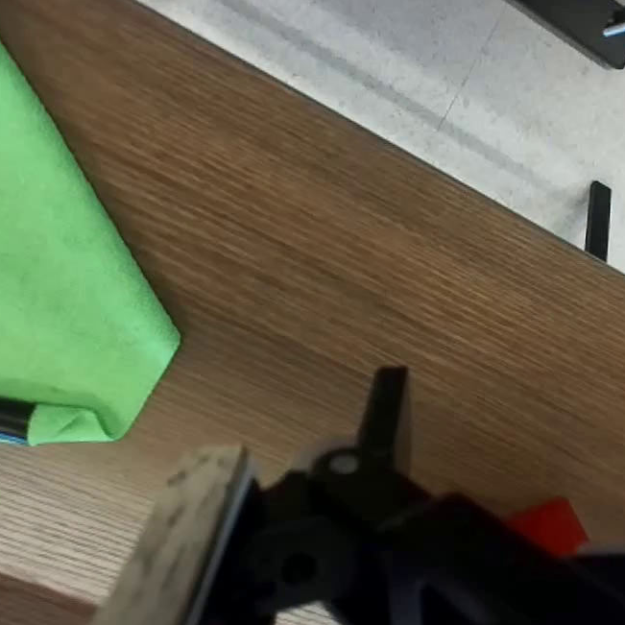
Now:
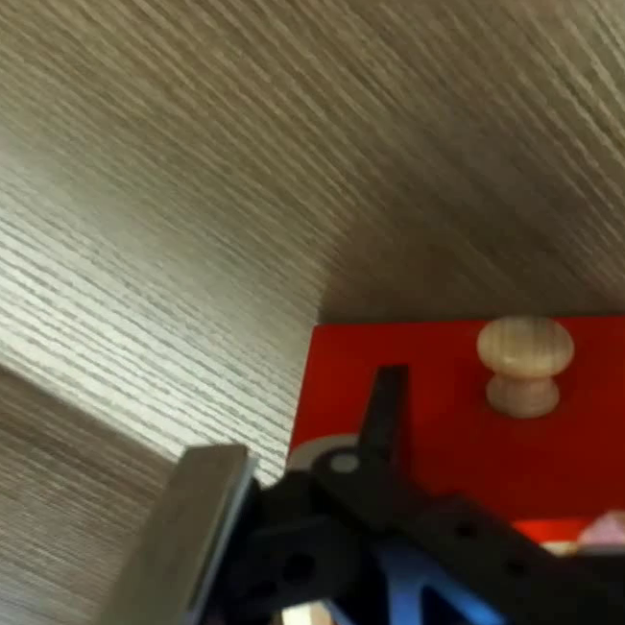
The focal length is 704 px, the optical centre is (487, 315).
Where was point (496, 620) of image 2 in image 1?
on the gripper
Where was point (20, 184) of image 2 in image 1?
hidden
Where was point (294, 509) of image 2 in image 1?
on the gripper
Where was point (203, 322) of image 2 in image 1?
hidden
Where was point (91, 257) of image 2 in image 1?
hidden
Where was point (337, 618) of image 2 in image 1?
on the gripper
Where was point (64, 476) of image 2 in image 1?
out of view
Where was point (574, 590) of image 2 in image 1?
on the gripper
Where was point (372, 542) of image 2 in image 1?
on the gripper
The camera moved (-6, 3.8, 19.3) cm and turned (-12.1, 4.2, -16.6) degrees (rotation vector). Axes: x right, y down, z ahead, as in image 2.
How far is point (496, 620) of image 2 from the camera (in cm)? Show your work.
In image 1: it moves with the camera, so can't triangulate
Depth by eye ≈ 8.1 cm
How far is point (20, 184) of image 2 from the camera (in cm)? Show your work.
In image 1: hidden, so can't triangulate
Depth by eye ≈ 19.5 cm
